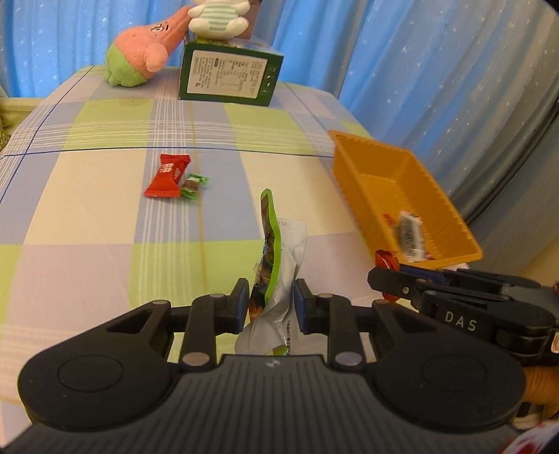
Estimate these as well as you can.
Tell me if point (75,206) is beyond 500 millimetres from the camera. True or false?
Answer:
false
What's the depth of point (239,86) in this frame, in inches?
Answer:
19.7 inches
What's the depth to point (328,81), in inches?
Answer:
30.8 inches
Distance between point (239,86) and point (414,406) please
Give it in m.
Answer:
0.572 metres
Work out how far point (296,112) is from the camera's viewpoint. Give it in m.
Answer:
0.580 metres
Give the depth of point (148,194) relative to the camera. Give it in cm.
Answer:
29.6 centimetres
